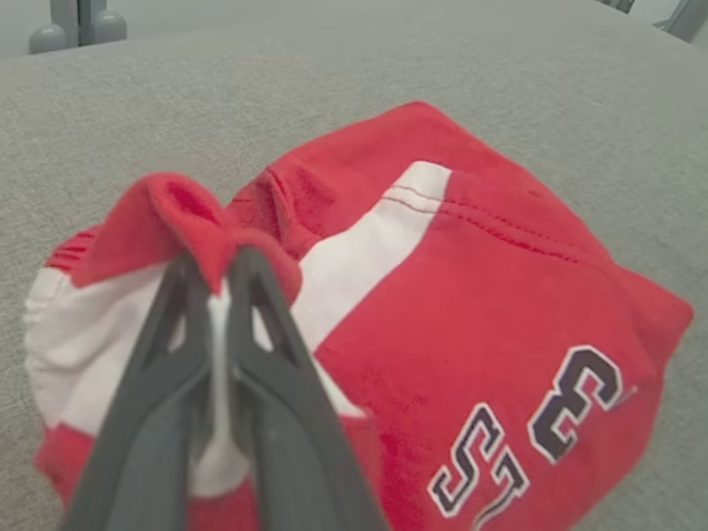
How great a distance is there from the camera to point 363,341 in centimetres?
17.6

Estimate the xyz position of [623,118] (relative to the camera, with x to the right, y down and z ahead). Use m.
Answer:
(0.166, -0.093, 0.431)

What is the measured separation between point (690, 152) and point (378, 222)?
11.33 inches

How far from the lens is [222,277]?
0.313 ft

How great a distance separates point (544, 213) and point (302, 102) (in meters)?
0.176

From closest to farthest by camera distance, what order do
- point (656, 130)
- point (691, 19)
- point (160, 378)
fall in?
point (160, 378), point (656, 130), point (691, 19)

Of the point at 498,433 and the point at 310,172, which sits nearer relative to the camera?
the point at 498,433

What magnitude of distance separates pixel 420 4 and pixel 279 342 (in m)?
0.496

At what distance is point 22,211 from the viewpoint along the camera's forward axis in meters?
0.245

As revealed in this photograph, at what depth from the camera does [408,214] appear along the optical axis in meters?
0.212

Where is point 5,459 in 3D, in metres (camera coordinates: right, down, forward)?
(-0.100, 0.057, 0.177)

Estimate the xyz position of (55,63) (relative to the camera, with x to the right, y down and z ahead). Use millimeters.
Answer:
(-177, -121, 355)

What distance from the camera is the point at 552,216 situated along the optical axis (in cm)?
22.2

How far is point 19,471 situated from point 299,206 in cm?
11.6

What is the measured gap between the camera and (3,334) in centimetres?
20.3

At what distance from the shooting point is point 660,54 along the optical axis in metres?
0.541

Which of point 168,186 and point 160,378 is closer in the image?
point 160,378

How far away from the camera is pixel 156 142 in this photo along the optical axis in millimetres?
299

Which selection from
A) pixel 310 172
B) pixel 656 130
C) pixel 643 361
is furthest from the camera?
pixel 656 130

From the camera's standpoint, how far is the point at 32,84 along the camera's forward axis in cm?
32.7

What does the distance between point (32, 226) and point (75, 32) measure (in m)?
0.501

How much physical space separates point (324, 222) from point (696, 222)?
0.241m

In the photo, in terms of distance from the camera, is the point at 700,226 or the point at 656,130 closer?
the point at 700,226
